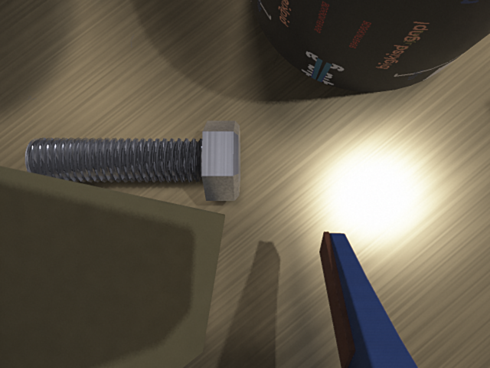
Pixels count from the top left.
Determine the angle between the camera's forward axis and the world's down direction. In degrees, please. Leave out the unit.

6

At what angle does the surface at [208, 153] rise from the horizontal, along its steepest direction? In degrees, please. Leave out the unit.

0

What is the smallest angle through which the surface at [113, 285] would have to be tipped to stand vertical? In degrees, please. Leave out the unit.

14

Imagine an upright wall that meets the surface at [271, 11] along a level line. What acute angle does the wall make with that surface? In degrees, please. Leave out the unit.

1

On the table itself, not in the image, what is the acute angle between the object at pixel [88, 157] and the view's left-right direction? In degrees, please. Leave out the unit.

0

